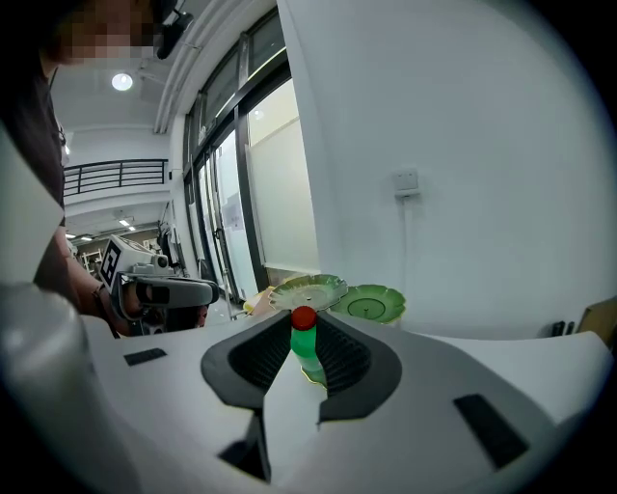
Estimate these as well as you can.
How much is the distance from the spot at pixel x=328, y=217 to the spot at pixel x=291, y=296, in centimetres?
=> approximately 38.9 cm
Estimate depth: the spot at pixel x=359, y=159. [centimetres]
=> approximately 49.1 cm
Would you say the spot at pixel x=328, y=217 or the spot at pixel x=429, y=172 is farther from the camera?
=> the spot at pixel x=328, y=217
Between the spot at pixel x=291, y=296 and the spot at pixel x=240, y=114, which is nearer the lens?
=> the spot at pixel x=291, y=296
What depth would a depth sensor at the camera report for the spot at pixel x=324, y=105, in centimetres?
=> approximately 50.3 cm
Quick one: depth of the spot at pixel x=356, y=130, in centimetres?
=> approximately 46.7 cm
Give an estimate of the distance between the spot at pixel x=359, y=159 and the spot at pixel x=324, y=105. [centimetres]
=> approximately 31.2 cm
